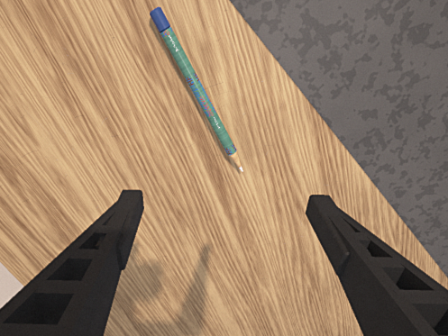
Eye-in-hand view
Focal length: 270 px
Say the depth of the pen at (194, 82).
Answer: 21 cm.
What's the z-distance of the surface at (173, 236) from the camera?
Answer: 29 cm.
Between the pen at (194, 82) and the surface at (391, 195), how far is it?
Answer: 22 cm.
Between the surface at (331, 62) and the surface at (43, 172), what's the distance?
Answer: 27 cm.
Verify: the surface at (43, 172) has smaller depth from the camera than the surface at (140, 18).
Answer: No.
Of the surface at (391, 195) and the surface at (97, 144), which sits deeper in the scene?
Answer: The surface at (391, 195).
